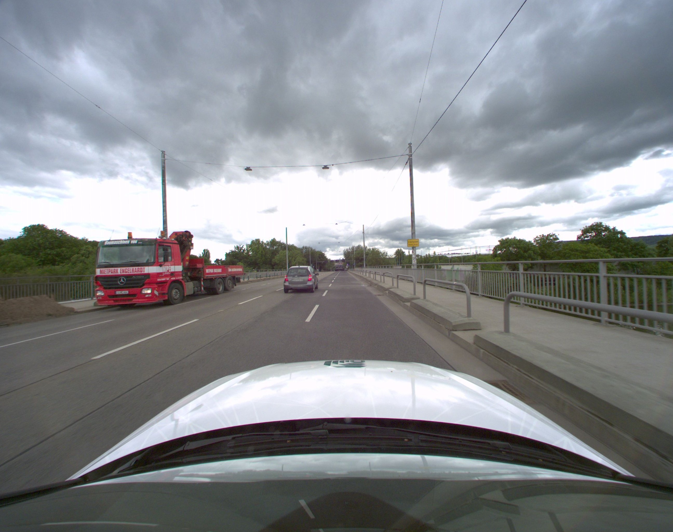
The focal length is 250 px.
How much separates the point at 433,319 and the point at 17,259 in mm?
114405

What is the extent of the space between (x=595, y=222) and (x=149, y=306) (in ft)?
337

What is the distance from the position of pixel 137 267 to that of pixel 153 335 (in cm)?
625

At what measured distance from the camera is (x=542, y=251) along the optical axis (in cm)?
7160

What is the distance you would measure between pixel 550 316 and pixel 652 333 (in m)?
1.60

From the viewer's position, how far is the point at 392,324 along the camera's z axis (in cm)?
636

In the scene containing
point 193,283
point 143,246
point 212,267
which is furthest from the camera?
point 212,267

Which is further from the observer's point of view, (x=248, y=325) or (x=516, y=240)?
(x=516, y=240)

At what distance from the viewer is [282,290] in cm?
1572

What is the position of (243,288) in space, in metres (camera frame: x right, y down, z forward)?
(-7.24, 1.78, 18.70)

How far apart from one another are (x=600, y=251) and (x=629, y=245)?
18.1 m

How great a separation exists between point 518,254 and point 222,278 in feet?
250

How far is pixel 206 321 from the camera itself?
274 inches

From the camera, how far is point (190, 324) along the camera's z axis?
21.4 feet

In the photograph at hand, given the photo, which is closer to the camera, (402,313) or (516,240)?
(402,313)

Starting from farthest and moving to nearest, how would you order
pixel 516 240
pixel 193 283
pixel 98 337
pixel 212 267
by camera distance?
1. pixel 516 240
2. pixel 212 267
3. pixel 193 283
4. pixel 98 337

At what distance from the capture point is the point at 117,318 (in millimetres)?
8208

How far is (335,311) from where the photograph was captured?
327 inches

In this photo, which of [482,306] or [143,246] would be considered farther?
[143,246]

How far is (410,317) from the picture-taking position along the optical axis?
731 cm

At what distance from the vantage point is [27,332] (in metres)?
6.74

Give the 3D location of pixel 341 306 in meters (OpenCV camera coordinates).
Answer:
(0.01, 1.53, 9.42)

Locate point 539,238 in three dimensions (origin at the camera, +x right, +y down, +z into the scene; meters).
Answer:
(57.16, -7.40, 72.46)
